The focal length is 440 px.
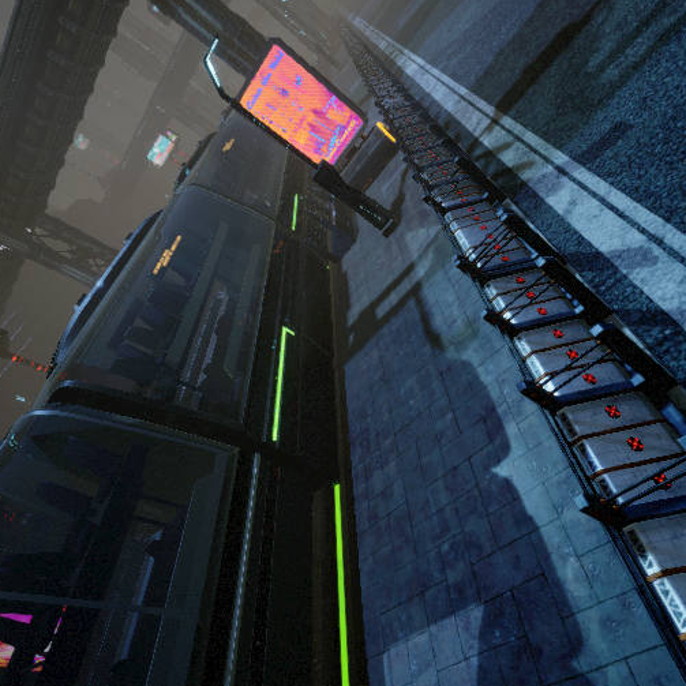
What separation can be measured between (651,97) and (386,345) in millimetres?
5907

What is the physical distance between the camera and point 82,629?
15.0 feet

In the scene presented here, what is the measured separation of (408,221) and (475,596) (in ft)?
27.9

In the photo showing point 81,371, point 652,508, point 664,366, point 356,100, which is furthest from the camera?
point 81,371

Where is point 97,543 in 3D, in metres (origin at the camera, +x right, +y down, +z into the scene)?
(-2.79, 2.28, 5.15)

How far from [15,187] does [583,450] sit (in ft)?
80.0

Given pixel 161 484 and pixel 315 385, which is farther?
pixel 315 385

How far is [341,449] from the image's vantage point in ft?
34.0

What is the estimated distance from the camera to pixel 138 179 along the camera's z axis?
4968 centimetres

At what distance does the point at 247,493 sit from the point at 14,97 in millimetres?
19707

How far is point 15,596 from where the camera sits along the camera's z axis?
4.34 metres

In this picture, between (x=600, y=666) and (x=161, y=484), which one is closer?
(x=600, y=666)

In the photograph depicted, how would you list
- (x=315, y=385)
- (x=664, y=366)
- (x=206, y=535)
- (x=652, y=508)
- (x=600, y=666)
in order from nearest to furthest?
(x=652, y=508) < (x=600, y=666) < (x=664, y=366) < (x=206, y=535) < (x=315, y=385)

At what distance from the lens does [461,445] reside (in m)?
6.13

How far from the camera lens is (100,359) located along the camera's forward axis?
3584cm

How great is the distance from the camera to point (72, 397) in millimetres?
6532

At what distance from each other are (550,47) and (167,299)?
9.87 meters

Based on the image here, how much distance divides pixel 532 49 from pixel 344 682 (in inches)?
522

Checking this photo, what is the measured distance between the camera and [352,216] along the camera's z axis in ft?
48.9

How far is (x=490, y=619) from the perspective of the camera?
468 centimetres

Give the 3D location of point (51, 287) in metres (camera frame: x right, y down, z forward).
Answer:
(-24.31, -4.72, 37.48)

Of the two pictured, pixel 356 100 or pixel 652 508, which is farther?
pixel 356 100

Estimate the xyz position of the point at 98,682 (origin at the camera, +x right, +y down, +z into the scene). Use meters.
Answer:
(-3.29, 4.59, 6.15)
